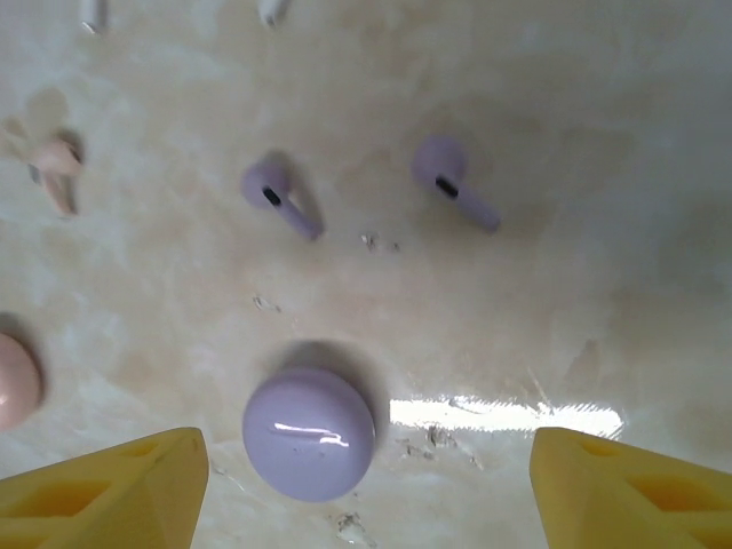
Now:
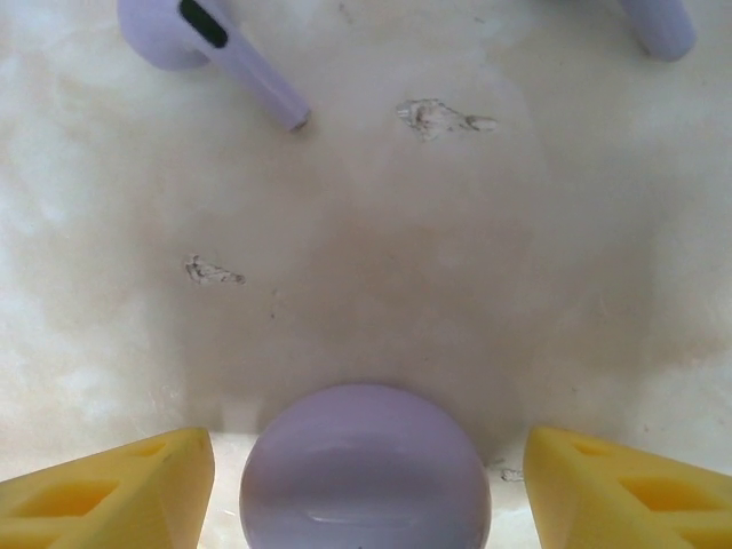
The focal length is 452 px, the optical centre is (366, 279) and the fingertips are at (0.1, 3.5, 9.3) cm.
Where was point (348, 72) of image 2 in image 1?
[338, 216]
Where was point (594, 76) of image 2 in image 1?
[454, 232]
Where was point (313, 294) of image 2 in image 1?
[313, 322]
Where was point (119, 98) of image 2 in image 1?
[235, 216]
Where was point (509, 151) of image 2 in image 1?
[414, 262]
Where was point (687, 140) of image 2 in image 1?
[503, 269]
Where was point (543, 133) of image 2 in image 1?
[430, 255]
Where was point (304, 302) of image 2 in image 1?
[308, 326]
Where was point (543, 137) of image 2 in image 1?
[430, 257]
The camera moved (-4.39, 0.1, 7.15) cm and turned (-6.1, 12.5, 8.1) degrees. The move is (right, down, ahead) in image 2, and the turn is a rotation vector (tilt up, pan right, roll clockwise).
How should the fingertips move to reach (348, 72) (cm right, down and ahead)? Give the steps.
In image 1: (338, 216)
Lens distortion: small
Corrected for the turn = (338, 216) rotated by (6.1, -12.5, -8.1) degrees = (222, 174)
Disparity in x = 222 - 348 = -126 px
Pixels from centre = 222 - 366 = -144 px
Depth = (focal length * move right - pixels from centre * move ahead) / disparity = (452 * (-4.39) - (-144) * 7.15) / (-126) = (-1984.28 - (-1029.6)) / (-126) = -954.68 / (-126) = 7.6 cm
Right of the camera = (x - centre x) * depth / focal length = (348 - 366) * 7.6 / 452 = -0.3 cm
Down from the camera = (y - centre y) * depth / focal length = (72 - 279) * 7.6 / 452 = -3.5 cm
Offset = (right, down, depth) - fingertips = (-0.3, -3.5, 7.6) - (0.1, 3.5, 9.3) = (-0.4, -7.0, -1.7) cm
Between the fingers? no
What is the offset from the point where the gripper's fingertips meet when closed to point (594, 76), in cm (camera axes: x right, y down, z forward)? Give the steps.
In image 1: (454, 232)
Lens distortion: small
Corrected for the turn = (454, 232) rotated by (6.1, -12.5, -8.1) degrees = (344, 179)
Disparity in x = 344 - 594 = -250 px
Pixels from centre = 344 - 366 = -22 px
Depth = (focal length * move right - pixels from centre * move ahead) / disparity = (452 * (-4.39) - (-22) * 7.15) / (-250) = (-1984.28 - (-157.3)) / (-250) = -1826.98 / (-250) = 7.3 cm
Right of the camera = (x - centre x) * depth / focal length = (594 - 366) * 7.3 / 452 = 3.7 cm
Down from the camera = (y - centre y) * depth / focal length = (76 - 279) * 7.3 / 452 = -3.3 cm
Offset = (right, down, depth) - fingertips = (3.7, -3.3, 7.3) - (0.1, 3.5, 9.3) = (3.6, -6.8, -2.0) cm
Between the fingers? no
